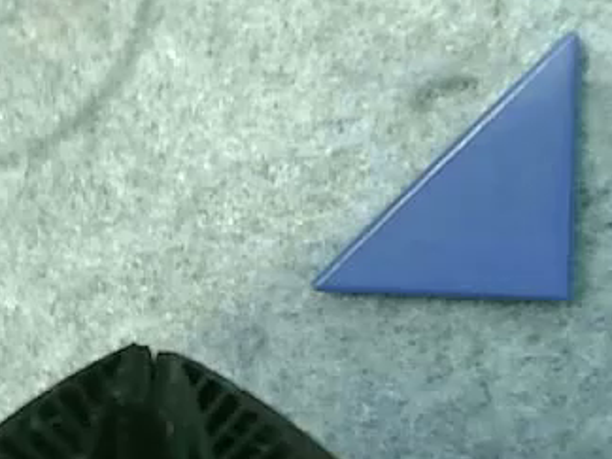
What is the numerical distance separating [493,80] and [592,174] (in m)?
0.03

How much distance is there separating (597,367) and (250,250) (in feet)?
0.23

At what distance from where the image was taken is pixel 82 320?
0.19 meters

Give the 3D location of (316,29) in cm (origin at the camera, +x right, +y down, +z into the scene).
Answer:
(0.2, -4.0, 17.1)

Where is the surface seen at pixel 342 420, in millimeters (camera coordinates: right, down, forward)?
(7, 39, 179)

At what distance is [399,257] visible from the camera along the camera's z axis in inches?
6.46

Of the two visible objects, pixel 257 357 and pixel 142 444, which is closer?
pixel 142 444

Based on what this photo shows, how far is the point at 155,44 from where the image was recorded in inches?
6.95

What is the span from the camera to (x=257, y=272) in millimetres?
178

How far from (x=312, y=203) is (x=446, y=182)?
28 millimetres

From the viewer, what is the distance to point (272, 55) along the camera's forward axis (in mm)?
173

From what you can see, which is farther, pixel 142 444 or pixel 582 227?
pixel 582 227

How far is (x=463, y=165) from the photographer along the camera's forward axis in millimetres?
161

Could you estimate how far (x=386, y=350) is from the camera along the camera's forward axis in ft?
0.58

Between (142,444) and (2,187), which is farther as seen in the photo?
(2,187)

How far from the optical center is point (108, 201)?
0.597ft

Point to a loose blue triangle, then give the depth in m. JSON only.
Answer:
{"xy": [490, 210], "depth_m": 0.161}
